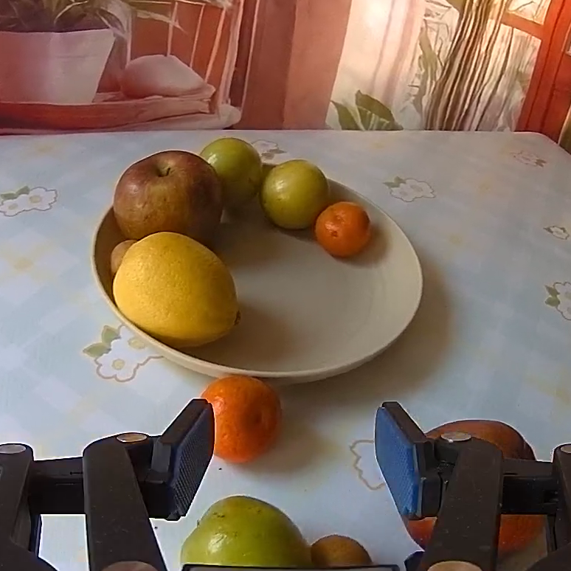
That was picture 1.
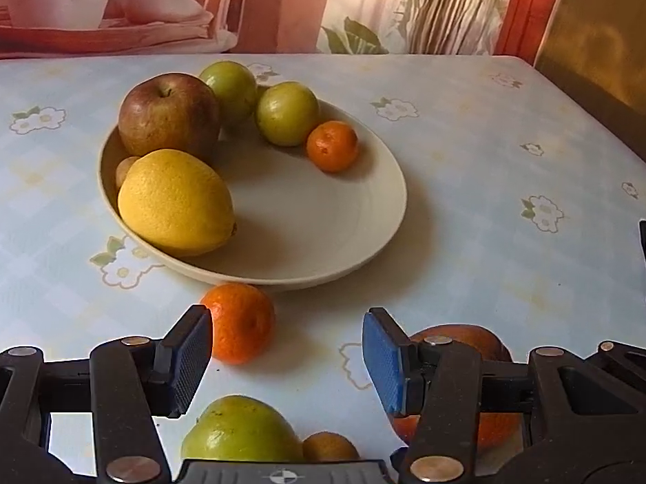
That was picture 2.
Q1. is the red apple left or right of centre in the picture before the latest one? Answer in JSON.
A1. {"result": "left"}

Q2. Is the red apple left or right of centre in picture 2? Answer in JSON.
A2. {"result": "left"}

